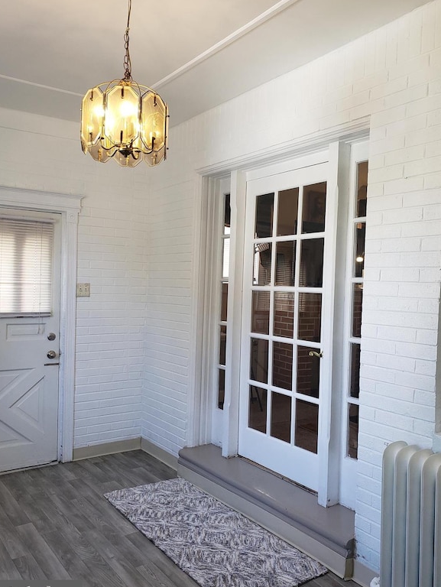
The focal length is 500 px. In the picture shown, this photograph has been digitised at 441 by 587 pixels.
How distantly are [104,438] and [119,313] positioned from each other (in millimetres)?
1066

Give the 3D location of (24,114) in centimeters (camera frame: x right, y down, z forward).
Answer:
(-152, -139, 385)

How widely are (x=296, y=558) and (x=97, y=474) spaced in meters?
1.77

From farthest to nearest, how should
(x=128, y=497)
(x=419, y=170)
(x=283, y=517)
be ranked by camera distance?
(x=128, y=497)
(x=283, y=517)
(x=419, y=170)

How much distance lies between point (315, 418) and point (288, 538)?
687mm

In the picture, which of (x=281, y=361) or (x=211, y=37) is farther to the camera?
(x=281, y=361)

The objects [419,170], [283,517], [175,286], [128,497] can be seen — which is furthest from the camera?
[175,286]

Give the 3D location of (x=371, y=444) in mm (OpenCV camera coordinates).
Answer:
(750, 748, 2470)

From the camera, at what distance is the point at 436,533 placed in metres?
1.96

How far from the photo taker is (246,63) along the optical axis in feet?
9.52

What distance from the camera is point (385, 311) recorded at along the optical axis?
2409 millimetres

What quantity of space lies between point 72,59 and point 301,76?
136 cm

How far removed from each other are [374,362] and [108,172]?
9.25ft

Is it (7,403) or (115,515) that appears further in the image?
(7,403)

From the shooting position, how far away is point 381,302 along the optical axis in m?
2.43

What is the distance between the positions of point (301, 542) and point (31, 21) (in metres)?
3.07

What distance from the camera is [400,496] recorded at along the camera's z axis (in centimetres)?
212

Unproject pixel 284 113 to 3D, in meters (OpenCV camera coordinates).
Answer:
(0.40, -1.11, 3.06)

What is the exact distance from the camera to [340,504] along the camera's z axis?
2.88 metres

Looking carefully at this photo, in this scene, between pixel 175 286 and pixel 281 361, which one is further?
pixel 175 286

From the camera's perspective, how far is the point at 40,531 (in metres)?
2.92

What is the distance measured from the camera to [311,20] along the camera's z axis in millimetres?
2412

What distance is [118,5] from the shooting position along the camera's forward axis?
2.33 meters
